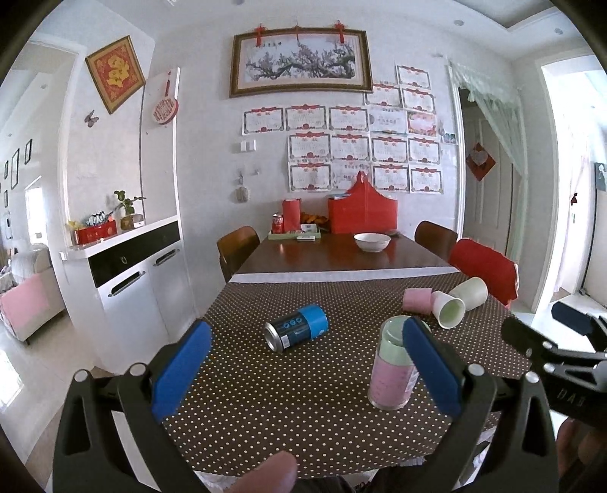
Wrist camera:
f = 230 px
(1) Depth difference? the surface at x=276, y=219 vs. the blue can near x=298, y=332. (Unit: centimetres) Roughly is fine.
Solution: 98
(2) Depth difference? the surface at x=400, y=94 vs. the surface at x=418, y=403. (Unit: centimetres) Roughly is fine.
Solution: 101
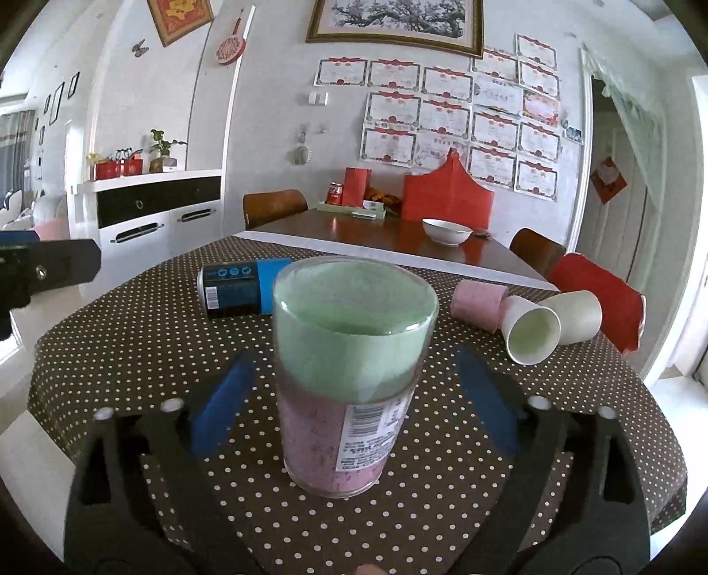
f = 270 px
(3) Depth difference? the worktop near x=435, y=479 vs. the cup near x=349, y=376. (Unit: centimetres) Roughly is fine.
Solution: 5
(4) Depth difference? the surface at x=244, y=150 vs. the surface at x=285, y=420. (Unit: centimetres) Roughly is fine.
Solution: 132
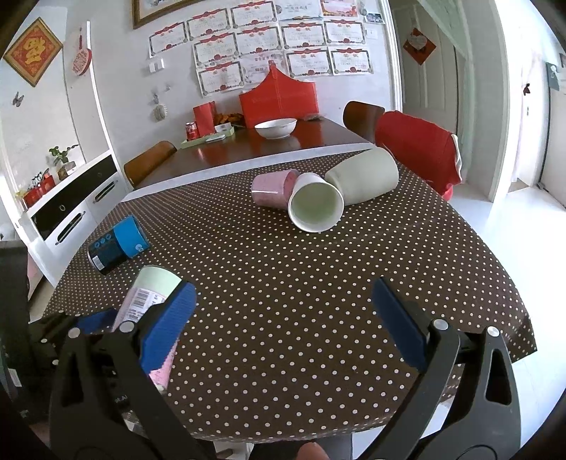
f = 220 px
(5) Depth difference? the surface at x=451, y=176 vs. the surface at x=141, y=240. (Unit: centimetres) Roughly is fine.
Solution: 9
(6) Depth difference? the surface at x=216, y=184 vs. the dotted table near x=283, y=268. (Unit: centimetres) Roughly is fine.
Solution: 25
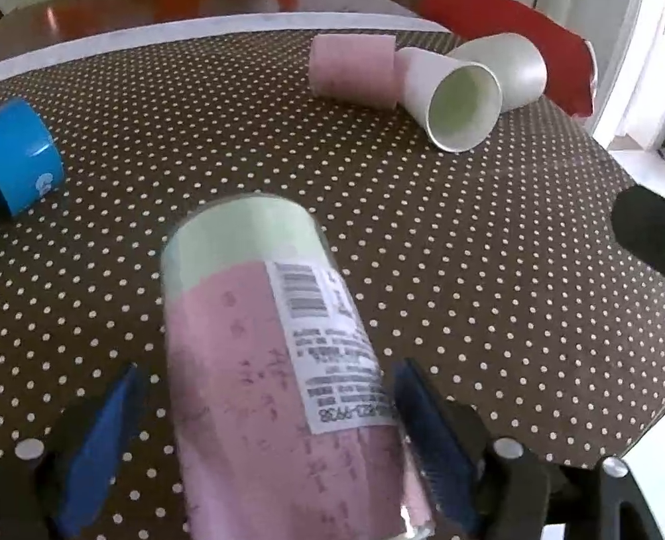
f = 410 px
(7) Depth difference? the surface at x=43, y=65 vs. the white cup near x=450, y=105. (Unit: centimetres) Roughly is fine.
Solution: 5
